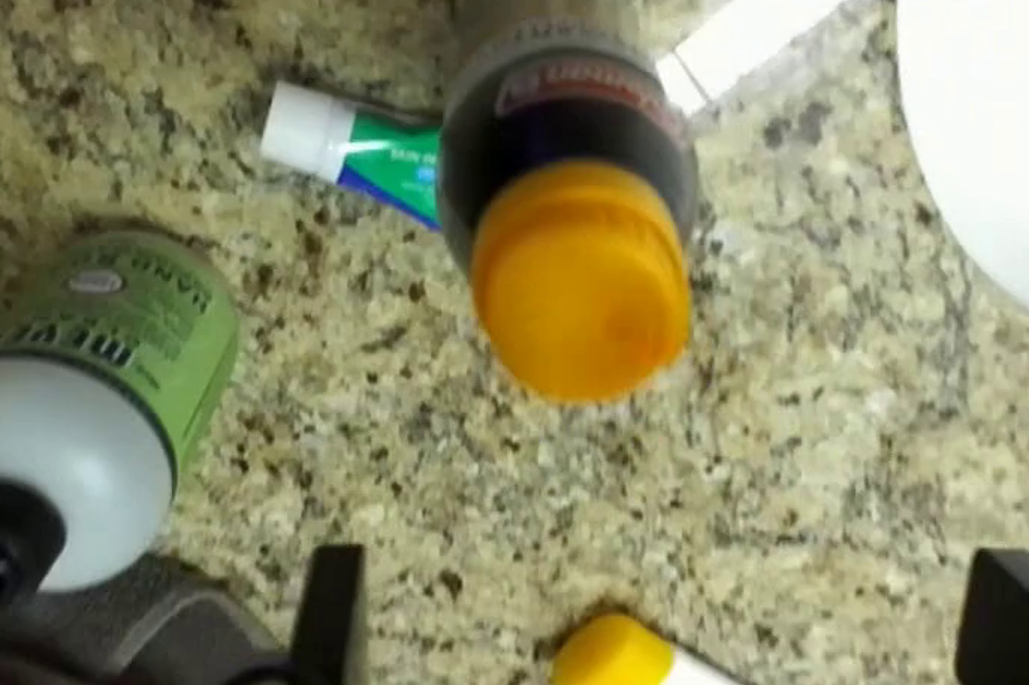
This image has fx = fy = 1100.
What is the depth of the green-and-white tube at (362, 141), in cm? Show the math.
Actual span: about 2.6 cm
Edges: (344, 189), (377, 107)
Span in pixels = sqrt((377 - 344)^2 + (189 - 107)^2) = 88 px
Depth = focal length * actual span / span in pixels = 1100 * 2.6 / 88 = 32.5 cm
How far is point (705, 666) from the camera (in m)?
0.440
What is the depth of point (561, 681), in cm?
43.7
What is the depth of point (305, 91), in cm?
32.6
